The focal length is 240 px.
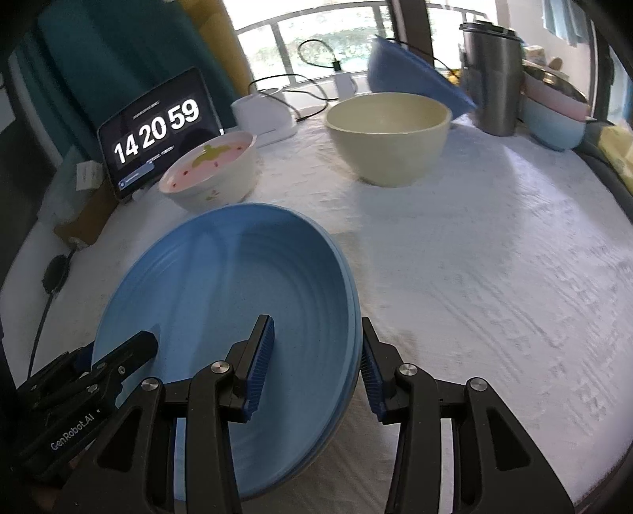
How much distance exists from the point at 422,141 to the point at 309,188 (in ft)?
0.374

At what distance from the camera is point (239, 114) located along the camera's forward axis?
0.312 metres

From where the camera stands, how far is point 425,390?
0.064m

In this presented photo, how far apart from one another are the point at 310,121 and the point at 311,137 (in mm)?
71

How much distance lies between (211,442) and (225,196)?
207 millimetres

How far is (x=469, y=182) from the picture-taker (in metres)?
0.182

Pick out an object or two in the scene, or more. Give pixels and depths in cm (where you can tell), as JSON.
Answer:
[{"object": "cream bowl", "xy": [392, 135], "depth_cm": 15.2}, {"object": "steel tumbler", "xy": [495, 79]}, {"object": "white charger box", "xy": [265, 115], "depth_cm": 31.7}, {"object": "dark blue bowl", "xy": [415, 83]}, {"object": "white tablecloth", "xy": [495, 277], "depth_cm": 12.5}, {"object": "wide blue plate", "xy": [237, 277], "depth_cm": 16.4}]

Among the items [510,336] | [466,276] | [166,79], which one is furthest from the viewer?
[166,79]

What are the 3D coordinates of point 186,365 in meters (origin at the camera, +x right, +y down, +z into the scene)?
(-0.081, 0.070, 0.134)

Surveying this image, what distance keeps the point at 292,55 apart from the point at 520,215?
1.968 meters

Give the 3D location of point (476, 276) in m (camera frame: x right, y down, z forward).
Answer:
(0.104, 0.012, 0.130)

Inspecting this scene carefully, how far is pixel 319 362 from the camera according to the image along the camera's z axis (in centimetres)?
10.9

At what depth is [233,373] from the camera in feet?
0.248

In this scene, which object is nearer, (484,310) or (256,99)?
(484,310)

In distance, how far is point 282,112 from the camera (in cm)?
32.4

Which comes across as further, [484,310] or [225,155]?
[225,155]

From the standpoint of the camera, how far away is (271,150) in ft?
1.002

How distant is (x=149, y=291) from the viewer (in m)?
0.166
